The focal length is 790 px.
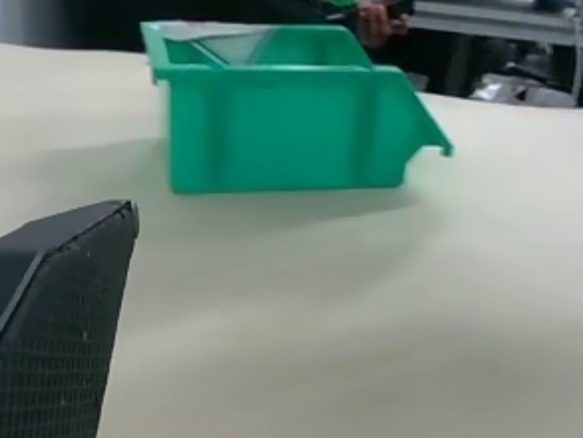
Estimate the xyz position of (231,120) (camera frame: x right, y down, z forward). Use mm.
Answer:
(-32, -54, 429)

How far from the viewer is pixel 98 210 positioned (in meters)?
0.094

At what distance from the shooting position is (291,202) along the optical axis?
45.8cm

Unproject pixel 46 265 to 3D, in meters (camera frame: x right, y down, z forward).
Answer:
(-0.023, 0.004, 0.076)

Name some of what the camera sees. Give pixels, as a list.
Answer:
- bin (281, 114)

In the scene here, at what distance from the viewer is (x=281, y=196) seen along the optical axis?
0.462m

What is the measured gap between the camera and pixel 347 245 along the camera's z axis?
0.415 m

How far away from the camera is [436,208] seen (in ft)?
1.506

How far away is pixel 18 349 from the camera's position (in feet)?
0.226

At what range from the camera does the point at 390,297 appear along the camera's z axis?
1.200 ft

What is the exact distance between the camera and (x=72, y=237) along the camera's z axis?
0.082 metres
